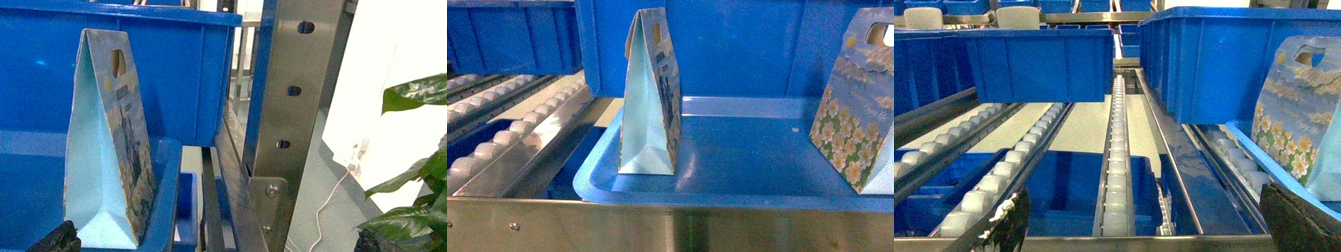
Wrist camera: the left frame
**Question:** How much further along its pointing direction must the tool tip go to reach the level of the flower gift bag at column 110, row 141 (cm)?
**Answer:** about 15.2 centimetres

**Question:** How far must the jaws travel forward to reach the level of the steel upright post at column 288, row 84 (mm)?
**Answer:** about 211 millimetres

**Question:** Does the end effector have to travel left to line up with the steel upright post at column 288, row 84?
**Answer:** no

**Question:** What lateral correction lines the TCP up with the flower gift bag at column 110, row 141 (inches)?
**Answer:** left 2.8 inches

